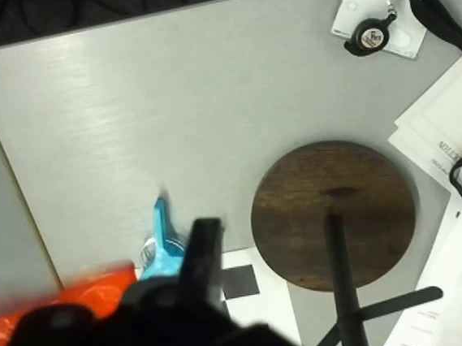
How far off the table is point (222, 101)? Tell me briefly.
Point (222, 101) is 0 cm above the table.
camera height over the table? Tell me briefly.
The lens's height over the table is 55 cm.
